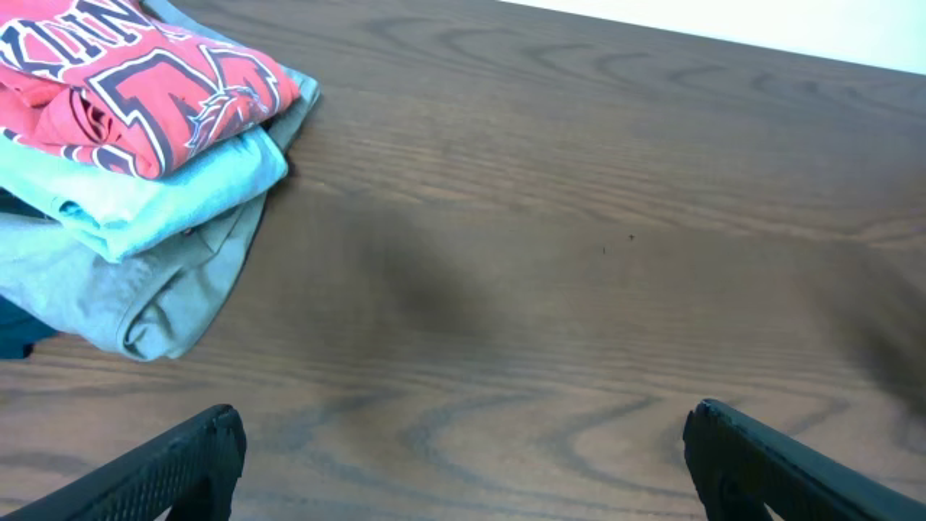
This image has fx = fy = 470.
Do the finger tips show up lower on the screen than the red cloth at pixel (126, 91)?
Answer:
Yes.
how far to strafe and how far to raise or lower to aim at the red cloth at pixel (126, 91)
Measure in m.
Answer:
The lateral and vertical move bringing the gripper in line with the red cloth at pixel (126, 91) is 0.191 m to the left and 0.043 m up.
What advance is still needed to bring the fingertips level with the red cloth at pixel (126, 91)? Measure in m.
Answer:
Along where the gripper points, the separation between its tips and the red cloth at pixel (126, 91) is 0.206 m.
